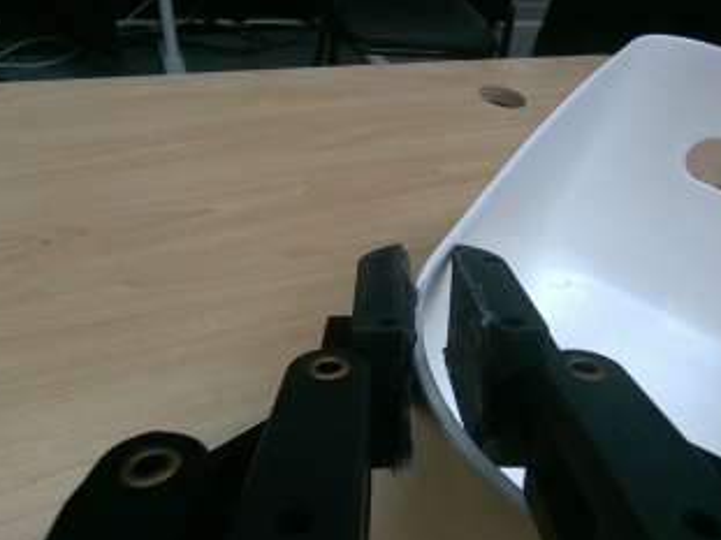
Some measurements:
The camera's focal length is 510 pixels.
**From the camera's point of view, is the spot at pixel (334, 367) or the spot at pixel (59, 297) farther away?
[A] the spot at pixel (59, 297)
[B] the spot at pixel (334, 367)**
[A] the spot at pixel (59, 297)

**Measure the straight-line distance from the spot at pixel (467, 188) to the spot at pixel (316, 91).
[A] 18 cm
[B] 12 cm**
[A] 18 cm

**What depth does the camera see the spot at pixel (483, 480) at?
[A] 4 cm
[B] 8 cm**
[B] 8 cm

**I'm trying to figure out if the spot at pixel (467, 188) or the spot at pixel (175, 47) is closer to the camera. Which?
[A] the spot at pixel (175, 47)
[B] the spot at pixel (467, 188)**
[B] the spot at pixel (467, 188)

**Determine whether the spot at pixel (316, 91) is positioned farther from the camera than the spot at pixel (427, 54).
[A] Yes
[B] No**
[B] No

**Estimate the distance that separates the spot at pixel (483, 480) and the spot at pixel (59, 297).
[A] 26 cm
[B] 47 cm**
[A] 26 cm

